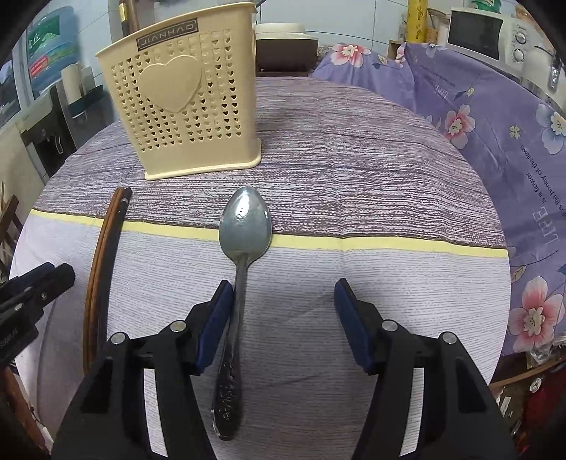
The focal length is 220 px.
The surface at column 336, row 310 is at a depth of 0.111 m.
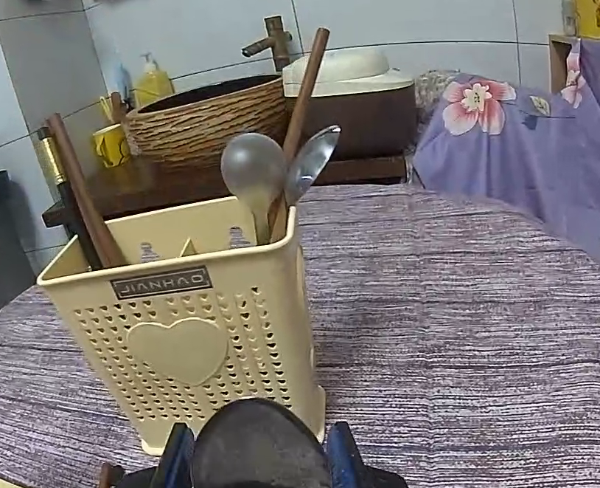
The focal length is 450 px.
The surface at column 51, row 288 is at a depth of 0.218 m.
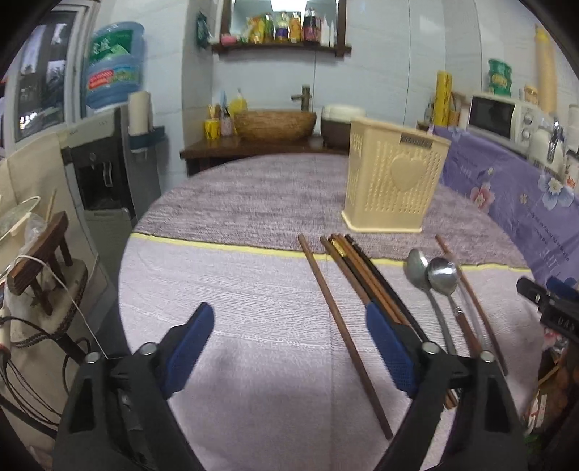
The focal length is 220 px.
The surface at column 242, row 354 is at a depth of 0.156 m.
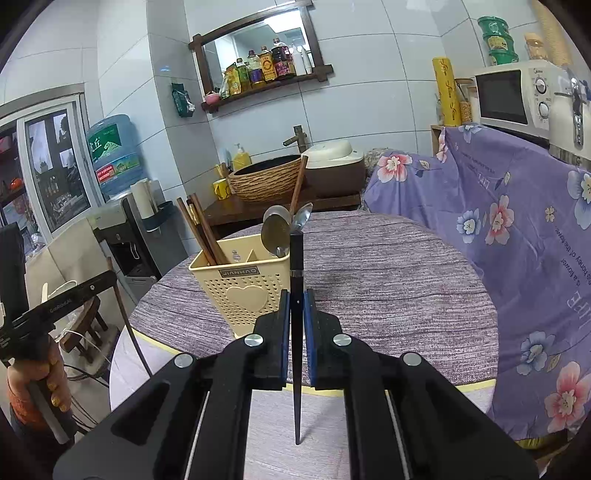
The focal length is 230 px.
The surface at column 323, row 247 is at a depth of 0.539 m.
